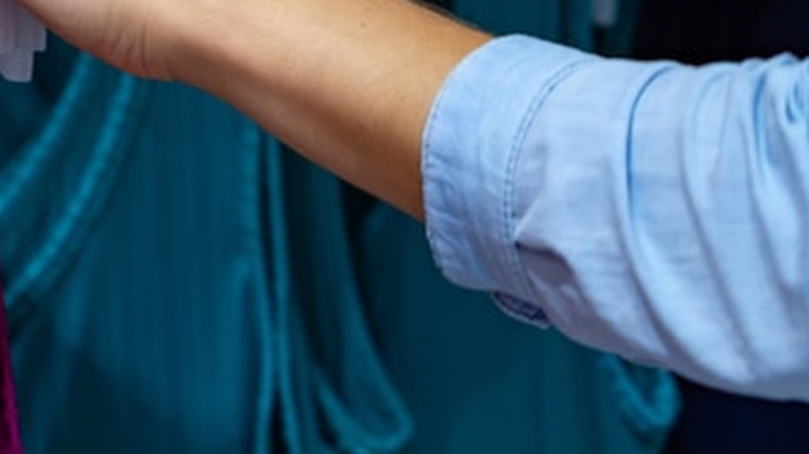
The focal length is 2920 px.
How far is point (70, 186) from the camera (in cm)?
139.2
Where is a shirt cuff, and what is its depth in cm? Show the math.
Position in the image: (486, 164)
Edge pixels: (471, 287), (502, 37)
Span in pixels = √((502 - 471)² + (287 - 37)²) = 252 px
True span ≈ 9.5 cm
Depth = focal length · true span / span in pixels = 2920 · 9.5 / 252 = 110.1 cm
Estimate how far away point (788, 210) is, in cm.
105.6
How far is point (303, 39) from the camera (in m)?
1.115
